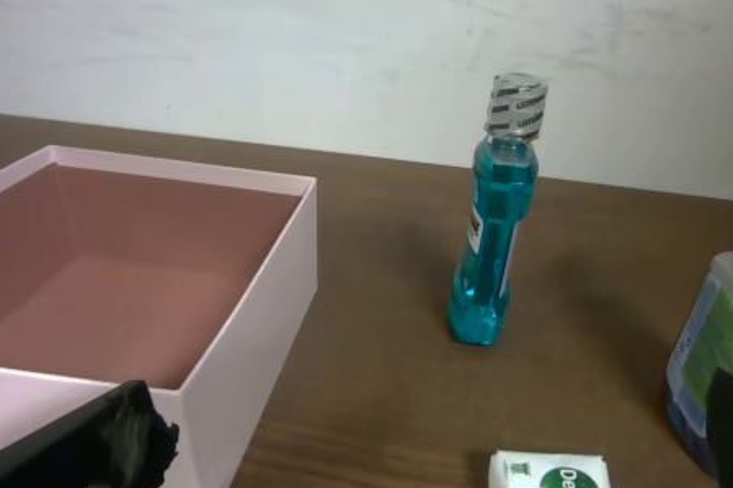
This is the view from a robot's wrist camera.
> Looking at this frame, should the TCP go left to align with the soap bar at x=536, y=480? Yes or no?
no
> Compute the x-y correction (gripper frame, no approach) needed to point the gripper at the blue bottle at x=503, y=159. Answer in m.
In the end effector's frame, pointing the fingers straight at the blue bottle at x=503, y=159 calls for a shift of 0.051 metres to the right and 0.024 metres down.
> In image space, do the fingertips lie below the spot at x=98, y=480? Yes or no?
No.
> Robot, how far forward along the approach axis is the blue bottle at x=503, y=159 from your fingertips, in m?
Still 0.214 metres.
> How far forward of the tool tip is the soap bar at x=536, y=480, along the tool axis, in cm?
Something like 9.8 centimetres.
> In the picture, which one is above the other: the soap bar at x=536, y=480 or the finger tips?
The finger tips appear above the soap bar at x=536, y=480 in the picture.
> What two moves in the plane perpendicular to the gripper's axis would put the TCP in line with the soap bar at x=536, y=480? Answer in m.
Aligning the claw with the soap bar at x=536, y=480 in the end effector's frame takes 0.057 metres to the right and 0.139 metres down.
